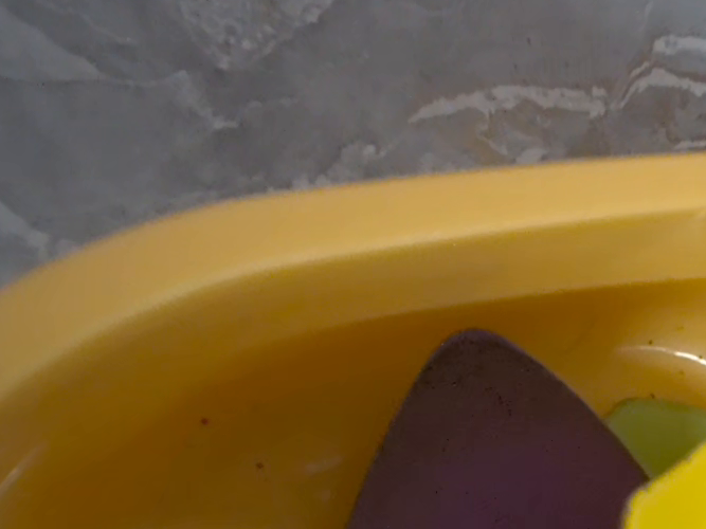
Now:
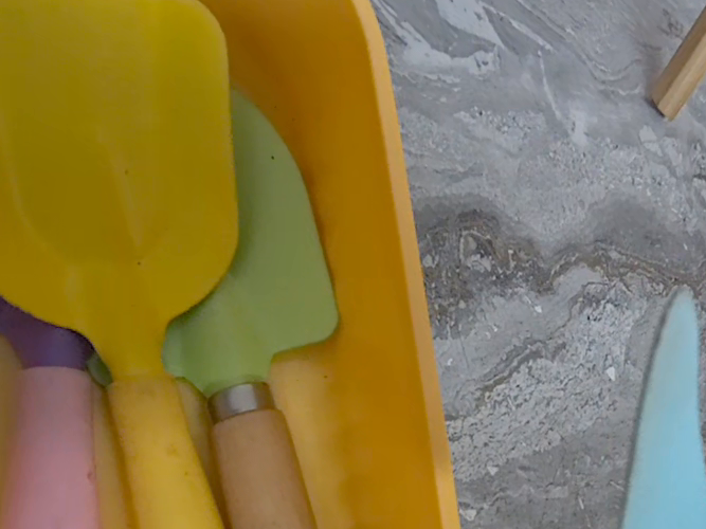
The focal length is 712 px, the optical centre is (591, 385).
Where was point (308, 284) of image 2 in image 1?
out of view
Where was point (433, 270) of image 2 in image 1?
out of view
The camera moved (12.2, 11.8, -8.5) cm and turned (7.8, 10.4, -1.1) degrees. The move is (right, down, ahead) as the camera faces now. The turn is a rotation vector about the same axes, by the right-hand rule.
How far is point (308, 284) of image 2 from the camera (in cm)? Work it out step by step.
Same point in image 1: out of view, so can't triangulate
Estimated depth: about 22.9 cm
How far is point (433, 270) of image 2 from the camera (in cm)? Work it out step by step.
Same point in image 1: out of view, so can't triangulate
Estimated depth: about 28.1 cm
